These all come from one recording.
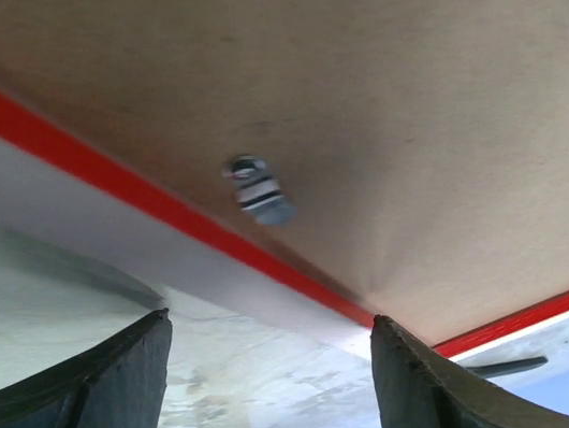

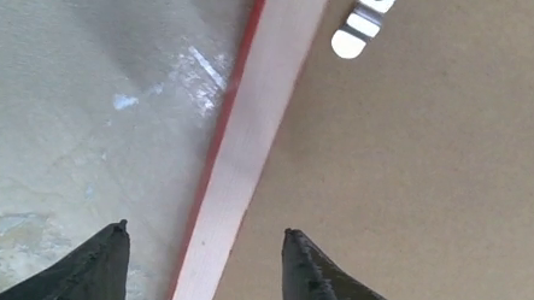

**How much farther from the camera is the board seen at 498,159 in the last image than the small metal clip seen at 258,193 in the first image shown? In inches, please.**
4 inches

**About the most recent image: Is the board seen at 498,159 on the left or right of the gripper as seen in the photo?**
right

